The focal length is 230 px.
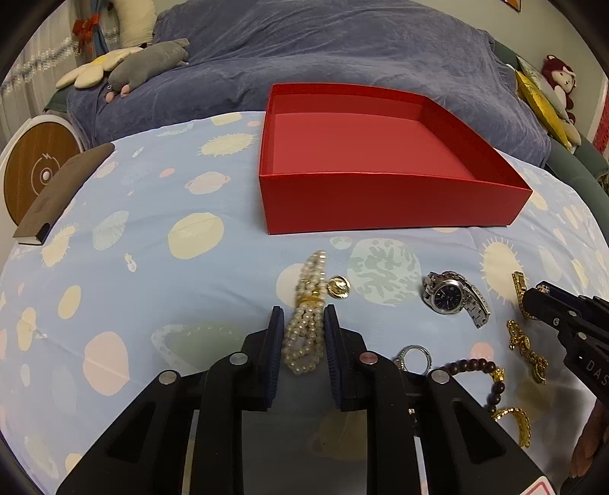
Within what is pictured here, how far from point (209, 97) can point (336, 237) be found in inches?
29.32

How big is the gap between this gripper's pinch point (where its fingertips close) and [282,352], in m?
0.026

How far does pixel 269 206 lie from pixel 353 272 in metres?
0.065

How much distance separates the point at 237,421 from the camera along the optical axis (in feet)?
0.174

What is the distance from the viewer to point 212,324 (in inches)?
4.80

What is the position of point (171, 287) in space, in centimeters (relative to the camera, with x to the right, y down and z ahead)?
(-8.7, 2.0, 13.4)

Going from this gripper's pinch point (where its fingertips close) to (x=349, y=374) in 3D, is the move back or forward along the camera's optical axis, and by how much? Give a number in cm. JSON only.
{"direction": "back", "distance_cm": 5.7}

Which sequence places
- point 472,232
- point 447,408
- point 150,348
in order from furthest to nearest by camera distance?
point 472,232
point 150,348
point 447,408

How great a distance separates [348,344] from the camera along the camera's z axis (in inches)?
3.47

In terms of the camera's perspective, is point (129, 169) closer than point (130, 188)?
No

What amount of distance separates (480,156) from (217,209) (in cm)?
28.4

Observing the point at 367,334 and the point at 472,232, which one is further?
the point at 472,232

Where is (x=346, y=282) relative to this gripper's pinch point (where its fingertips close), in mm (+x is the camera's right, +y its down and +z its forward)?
(25, -19, 9)

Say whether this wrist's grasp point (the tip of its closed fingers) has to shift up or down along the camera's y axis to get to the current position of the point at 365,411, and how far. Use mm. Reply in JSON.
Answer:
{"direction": "down", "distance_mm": 43}

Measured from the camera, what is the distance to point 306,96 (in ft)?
0.909

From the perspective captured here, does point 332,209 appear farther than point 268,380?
Yes

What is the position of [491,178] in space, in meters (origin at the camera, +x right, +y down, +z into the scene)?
(0.204, -0.086, 0.189)

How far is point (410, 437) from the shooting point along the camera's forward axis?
0.139 feet

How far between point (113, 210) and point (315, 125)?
0.259 m

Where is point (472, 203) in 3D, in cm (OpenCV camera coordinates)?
(13.0, -4.1, 14.8)

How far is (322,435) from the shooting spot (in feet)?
0.295

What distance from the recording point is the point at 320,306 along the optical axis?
125 millimetres

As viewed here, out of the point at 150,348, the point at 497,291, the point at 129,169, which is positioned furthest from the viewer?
the point at 129,169

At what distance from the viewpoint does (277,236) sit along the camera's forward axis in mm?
160

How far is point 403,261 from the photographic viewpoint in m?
0.149

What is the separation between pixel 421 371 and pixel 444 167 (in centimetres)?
22.6

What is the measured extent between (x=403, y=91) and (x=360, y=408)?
1.257 feet
